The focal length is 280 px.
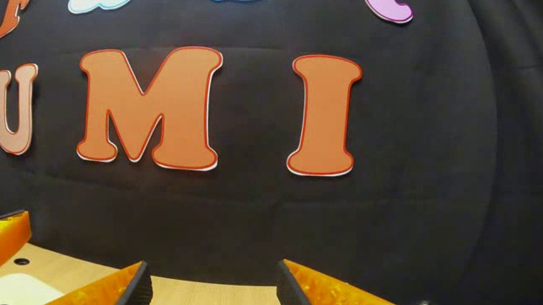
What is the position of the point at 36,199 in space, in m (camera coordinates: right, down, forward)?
(-0.643, 0.160, 0.535)

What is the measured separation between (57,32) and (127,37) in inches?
9.60

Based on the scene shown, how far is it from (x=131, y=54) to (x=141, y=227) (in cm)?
46.6

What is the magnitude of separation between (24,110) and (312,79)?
745mm

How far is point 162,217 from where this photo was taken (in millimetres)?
570

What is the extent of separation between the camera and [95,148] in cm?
52.7

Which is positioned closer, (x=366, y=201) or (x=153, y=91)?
(x=153, y=91)

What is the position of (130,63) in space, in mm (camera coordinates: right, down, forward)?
(-305, -228, 512)

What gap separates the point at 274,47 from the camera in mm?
534

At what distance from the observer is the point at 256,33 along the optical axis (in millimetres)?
528

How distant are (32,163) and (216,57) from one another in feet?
1.931

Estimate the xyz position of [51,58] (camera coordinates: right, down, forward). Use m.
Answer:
(-0.555, -0.286, 0.491)

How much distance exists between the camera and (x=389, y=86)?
0.564m

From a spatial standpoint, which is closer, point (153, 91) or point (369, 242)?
point (153, 91)

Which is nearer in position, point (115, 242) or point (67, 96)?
point (67, 96)

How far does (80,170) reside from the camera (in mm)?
535

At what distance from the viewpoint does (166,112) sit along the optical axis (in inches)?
20.78

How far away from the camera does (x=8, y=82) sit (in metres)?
0.480

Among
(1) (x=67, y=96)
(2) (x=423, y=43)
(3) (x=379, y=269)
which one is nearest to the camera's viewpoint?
(1) (x=67, y=96)

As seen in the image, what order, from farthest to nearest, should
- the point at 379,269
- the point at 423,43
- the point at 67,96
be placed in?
the point at 379,269, the point at 423,43, the point at 67,96

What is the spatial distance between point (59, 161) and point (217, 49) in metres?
0.503

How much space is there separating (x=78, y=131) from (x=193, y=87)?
310mm

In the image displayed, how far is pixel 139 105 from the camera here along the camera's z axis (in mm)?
521
